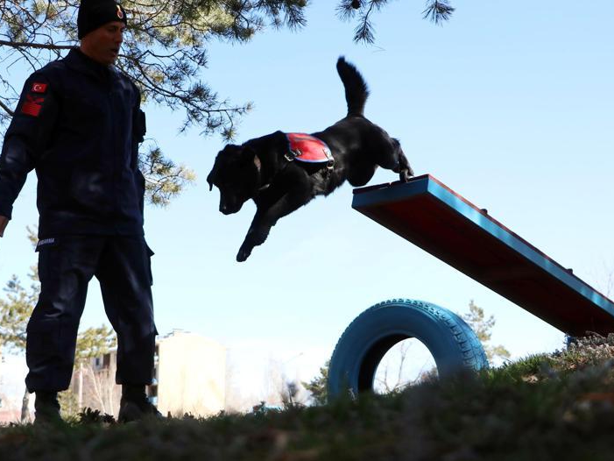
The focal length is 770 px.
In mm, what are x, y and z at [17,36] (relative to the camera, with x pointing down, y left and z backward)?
(-1779, 2659, -7080)

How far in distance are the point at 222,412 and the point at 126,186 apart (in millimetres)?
976

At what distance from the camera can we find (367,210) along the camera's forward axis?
5.17m

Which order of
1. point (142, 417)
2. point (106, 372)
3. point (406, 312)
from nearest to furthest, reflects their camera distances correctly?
1. point (142, 417)
2. point (406, 312)
3. point (106, 372)

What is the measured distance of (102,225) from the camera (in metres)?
2.95

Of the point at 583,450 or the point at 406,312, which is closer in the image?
the point at 583,450

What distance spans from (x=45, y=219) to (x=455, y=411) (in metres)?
2.03

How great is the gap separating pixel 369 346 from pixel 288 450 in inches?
156

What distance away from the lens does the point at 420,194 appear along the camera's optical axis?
4.71m

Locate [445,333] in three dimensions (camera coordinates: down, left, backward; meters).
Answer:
(0.62, -0.83, -4.62)

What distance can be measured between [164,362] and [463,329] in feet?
118

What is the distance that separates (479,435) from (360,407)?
0.53m

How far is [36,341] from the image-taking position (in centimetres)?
283

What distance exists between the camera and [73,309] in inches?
114

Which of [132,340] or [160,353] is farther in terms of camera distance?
[160,353]

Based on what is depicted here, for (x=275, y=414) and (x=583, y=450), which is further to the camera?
(x=275, y=414)

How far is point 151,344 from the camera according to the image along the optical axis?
307cm

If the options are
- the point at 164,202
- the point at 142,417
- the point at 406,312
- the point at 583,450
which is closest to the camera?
the point at 583,450

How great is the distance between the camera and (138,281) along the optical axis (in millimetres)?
3054

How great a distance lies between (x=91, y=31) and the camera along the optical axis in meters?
3.14

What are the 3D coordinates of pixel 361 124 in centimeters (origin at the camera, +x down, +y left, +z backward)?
(-76, -39, -550)

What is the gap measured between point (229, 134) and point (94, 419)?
450cm

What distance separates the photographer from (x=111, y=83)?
3.15 metres
